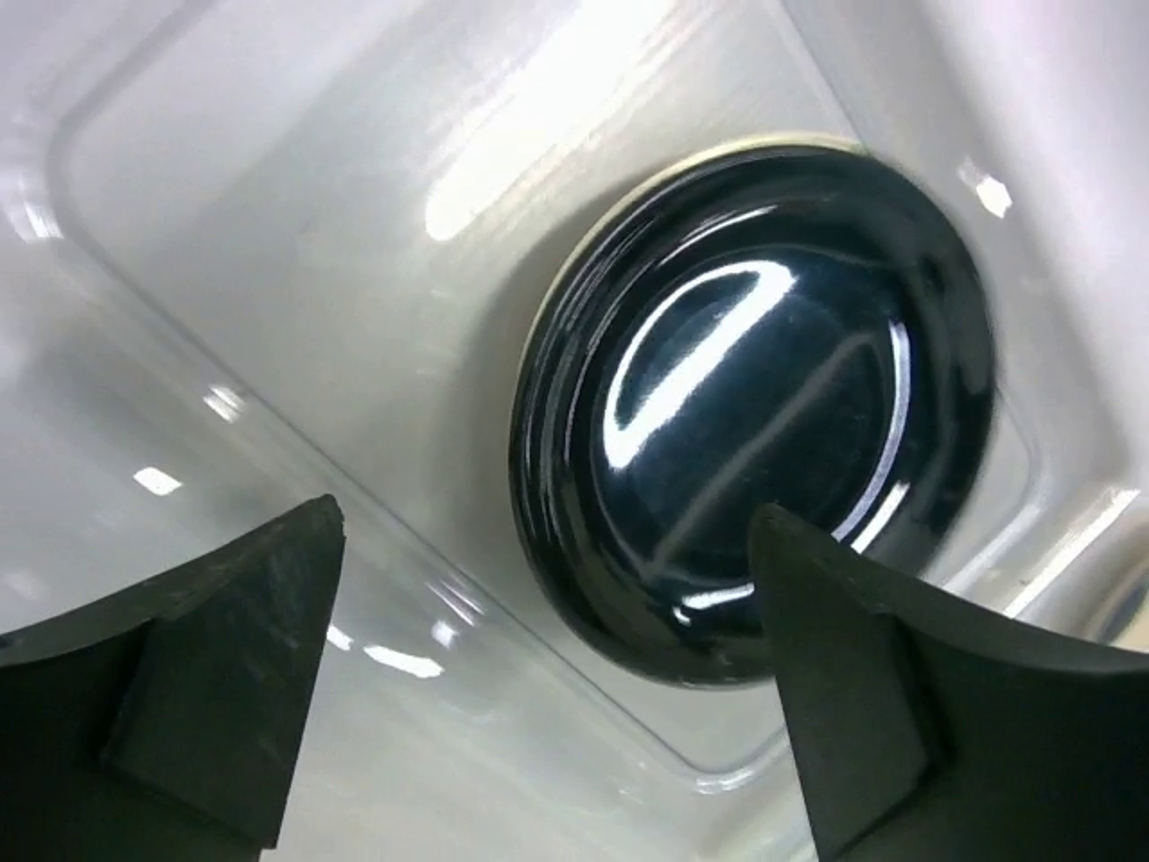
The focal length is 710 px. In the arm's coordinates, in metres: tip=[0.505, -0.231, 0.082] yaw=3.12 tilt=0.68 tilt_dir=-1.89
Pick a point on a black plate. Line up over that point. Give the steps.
Black plate: pixel (763, 333)
Spot straight below the gripper: (521, 470)
Gap right in the image: about 0.072 m
Gap up in the image: about 0.034 m
Image right, in the arm's axes = (cos(yaw), sin(yaw)) = (cos(3.12), sin(3.12)) = (-1.000, 0.022)
Image up, in the arm's axes = (-sin(yaw), cos(yaw)) = (-0.022, -1.000)
Move = gap right * image right + gap up * image up = 0.072 * (-1.000, 0.022) + 0.034 * (-0.022, -1.000) = (-0.073, -0.032) m
Goal = tip + move = (0.505, -0.231) + (-0.073, -0.032) = (0.432, -0.263) m
Distance to move = sqrt((-0.073)^2 + (-0.032)^2) = 0.080 m
Lined up already (within 0.02 m)? 0.080 >= 0.02, so no
